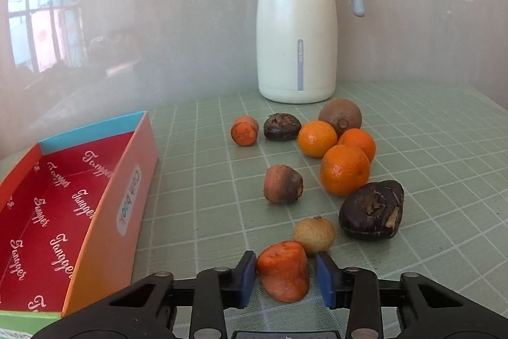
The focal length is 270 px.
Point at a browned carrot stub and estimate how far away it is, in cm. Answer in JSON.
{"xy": [283, 184], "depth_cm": 20.5}
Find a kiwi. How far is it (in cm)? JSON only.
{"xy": [340, 114], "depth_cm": 28.0}
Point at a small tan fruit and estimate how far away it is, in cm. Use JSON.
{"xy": [315, 234], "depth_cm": 16.9}
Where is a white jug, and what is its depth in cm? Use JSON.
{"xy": [297, 28], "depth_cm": 33.0}
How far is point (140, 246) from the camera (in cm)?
18.5
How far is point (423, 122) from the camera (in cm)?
35.4
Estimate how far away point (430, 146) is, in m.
0.297
